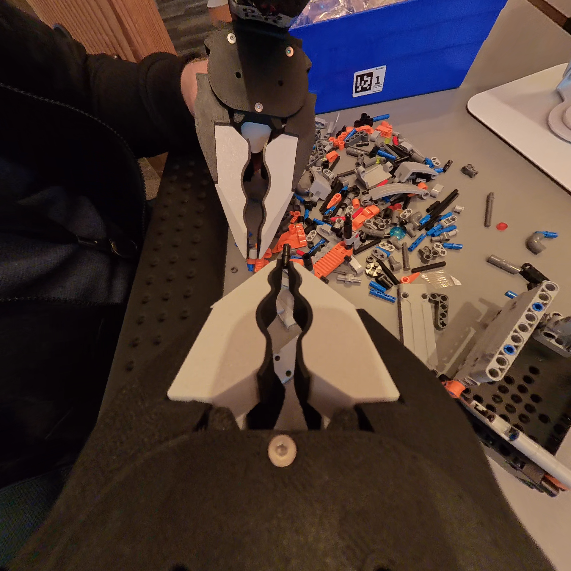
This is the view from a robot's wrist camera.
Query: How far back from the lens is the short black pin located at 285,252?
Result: About 14.9cm.
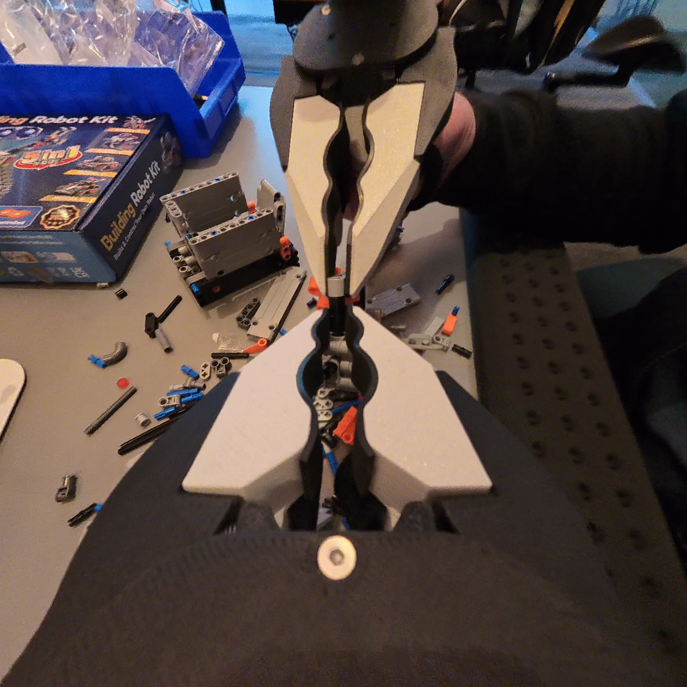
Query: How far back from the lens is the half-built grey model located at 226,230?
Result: About 24.1cm.
